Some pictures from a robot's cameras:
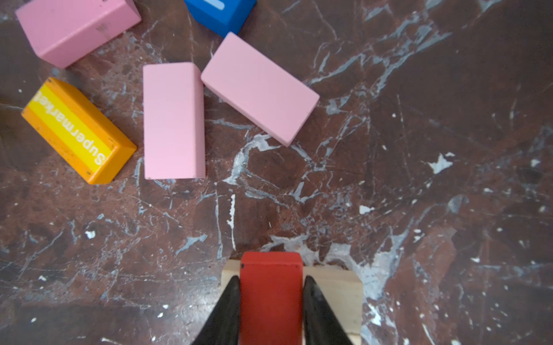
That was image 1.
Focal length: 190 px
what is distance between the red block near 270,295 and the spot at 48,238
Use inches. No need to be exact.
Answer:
6 inches
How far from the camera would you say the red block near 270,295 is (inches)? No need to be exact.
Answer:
3 inches
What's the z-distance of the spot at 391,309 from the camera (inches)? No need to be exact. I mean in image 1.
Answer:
5 inches
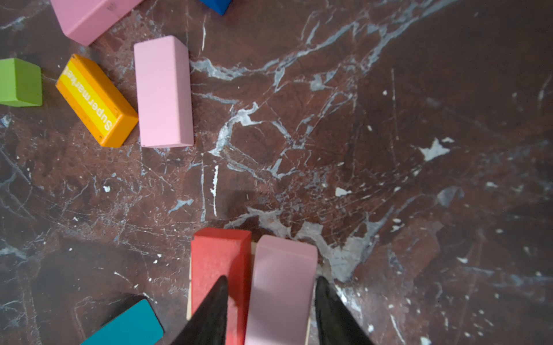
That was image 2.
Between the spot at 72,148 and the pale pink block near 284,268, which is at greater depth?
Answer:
the spot at 72,148
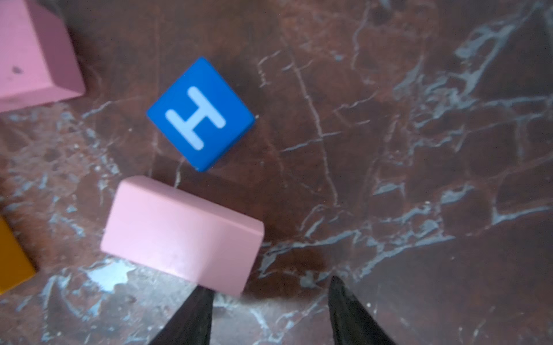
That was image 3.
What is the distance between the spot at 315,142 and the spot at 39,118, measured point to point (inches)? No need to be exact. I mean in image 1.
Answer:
6 inches
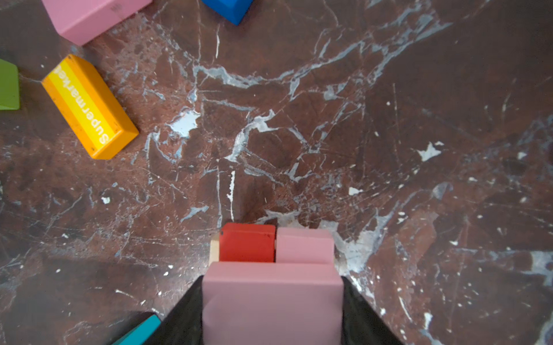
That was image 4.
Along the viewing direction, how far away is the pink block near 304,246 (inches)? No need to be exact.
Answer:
4 inches
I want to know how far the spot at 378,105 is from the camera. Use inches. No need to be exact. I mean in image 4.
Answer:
5 inches
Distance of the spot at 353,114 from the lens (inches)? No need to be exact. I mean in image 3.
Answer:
4 inches
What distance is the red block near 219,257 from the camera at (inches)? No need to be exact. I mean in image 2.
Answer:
4 inches
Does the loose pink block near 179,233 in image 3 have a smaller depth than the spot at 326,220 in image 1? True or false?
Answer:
true
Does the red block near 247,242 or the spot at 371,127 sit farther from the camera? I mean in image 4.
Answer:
the spot at 371,127
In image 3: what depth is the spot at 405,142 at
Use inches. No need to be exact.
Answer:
4 inches
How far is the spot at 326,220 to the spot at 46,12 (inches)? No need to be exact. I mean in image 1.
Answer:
8 inches
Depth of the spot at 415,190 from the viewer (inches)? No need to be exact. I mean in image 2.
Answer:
4 inches
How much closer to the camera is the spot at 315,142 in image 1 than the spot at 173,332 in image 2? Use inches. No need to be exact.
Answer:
1 inch
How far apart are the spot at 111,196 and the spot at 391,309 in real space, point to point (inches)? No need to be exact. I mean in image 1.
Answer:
7 inches
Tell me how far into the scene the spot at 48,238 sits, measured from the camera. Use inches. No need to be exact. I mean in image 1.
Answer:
5 inches
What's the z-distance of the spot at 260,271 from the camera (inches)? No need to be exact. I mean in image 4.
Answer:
3 inches
